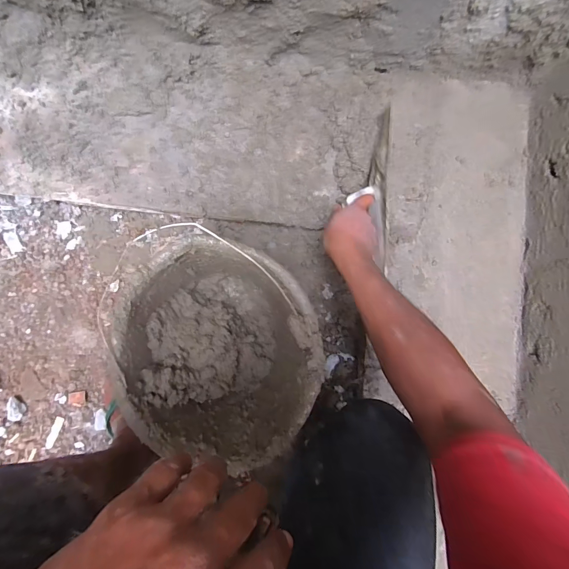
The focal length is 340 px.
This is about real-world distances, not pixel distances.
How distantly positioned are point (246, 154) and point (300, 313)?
12.90 inches

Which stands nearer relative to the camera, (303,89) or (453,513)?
(453,513)

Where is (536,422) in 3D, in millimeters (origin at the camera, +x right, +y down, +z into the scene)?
(437, 237, 663)

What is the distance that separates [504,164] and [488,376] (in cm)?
40.3

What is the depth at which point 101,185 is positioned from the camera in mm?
571

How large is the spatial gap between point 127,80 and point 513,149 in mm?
733

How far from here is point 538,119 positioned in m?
0.66

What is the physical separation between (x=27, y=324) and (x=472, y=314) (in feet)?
2.76

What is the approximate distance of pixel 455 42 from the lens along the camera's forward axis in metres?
0.58

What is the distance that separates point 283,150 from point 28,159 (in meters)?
0.45

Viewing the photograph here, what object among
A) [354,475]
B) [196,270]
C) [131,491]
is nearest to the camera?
[131,491]

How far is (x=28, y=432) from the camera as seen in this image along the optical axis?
62.2 cm

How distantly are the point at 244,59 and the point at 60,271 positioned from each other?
524 mm

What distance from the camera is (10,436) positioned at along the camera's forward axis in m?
0.61

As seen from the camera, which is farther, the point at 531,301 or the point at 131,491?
the point at 531,301

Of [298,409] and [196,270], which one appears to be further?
[196,270]

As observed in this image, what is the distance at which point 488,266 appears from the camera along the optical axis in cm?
68.7

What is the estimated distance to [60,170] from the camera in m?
0.56

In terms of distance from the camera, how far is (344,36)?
545 mm

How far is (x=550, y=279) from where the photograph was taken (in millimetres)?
634

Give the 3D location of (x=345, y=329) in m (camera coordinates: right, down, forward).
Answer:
(0.114, 0.083, 0.689)

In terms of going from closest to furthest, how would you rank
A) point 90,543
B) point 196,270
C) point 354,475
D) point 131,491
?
point 90,543 < point 131,491 < point 354,475 < point 196,270

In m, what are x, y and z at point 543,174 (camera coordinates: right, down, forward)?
(0.463, -0.203, 0.646)
